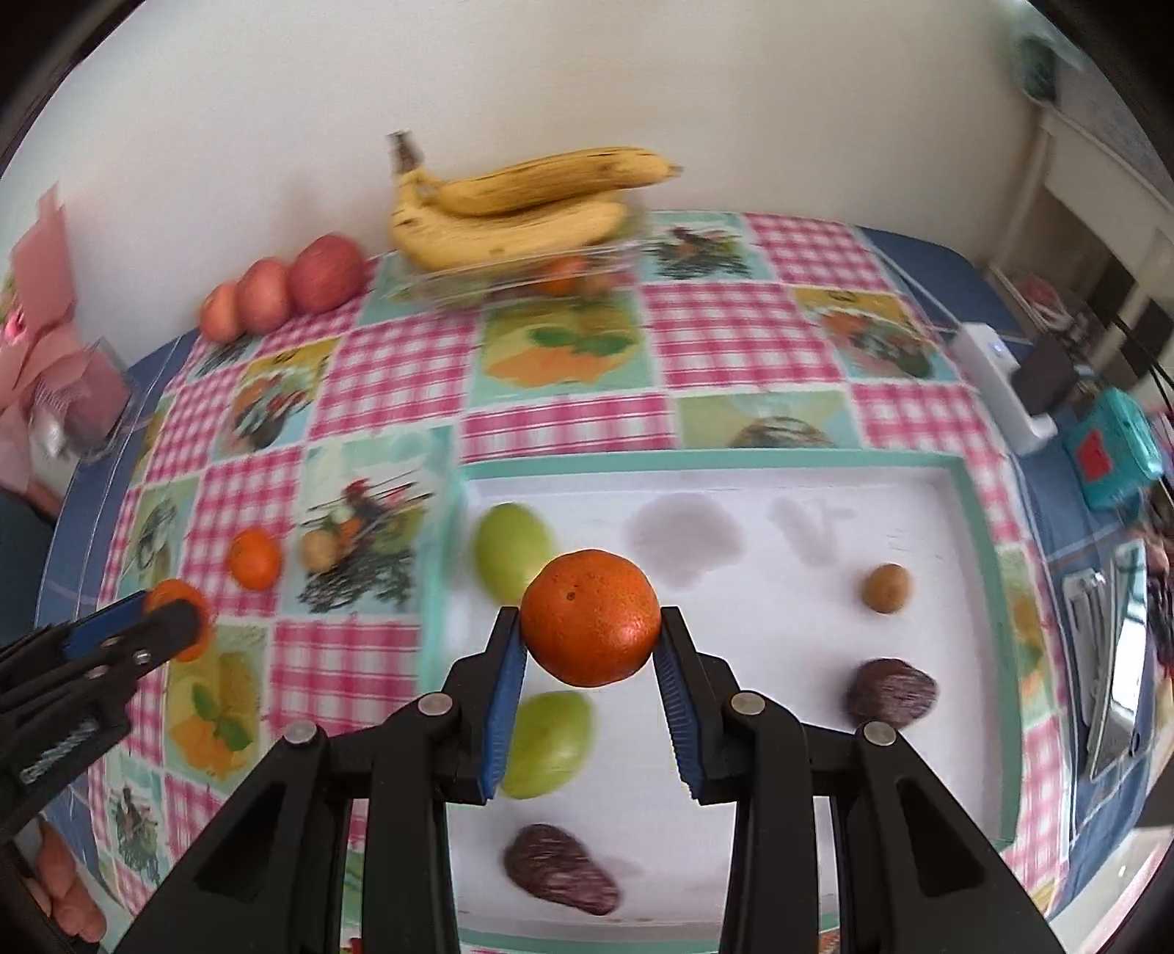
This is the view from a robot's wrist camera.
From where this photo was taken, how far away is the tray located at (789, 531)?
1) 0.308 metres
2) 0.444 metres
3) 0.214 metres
3

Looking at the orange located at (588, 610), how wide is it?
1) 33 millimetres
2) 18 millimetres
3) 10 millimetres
1

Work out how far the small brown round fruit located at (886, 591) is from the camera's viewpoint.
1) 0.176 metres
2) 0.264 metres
1

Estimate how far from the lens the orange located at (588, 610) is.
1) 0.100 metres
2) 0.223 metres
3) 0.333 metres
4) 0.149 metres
1

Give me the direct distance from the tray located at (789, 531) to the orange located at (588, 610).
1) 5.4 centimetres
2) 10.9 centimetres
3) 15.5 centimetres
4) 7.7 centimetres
3

